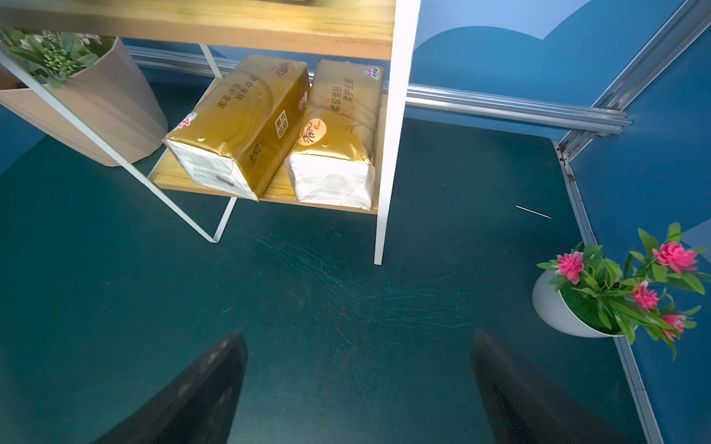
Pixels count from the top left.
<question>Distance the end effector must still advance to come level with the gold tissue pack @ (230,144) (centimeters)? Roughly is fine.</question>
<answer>17 centimeters</answer>
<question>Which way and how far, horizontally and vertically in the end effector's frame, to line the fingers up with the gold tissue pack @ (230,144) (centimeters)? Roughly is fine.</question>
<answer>12 centimeters to the left, 4 centimeters up</answer>
